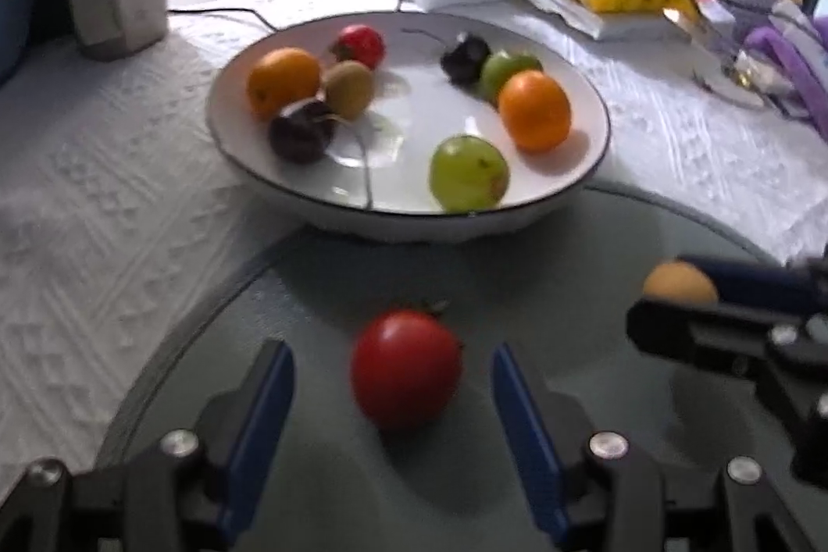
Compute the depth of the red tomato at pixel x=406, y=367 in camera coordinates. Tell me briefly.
Around 11.6 cm.
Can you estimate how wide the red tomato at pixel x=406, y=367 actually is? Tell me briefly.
About 3.2 cm.
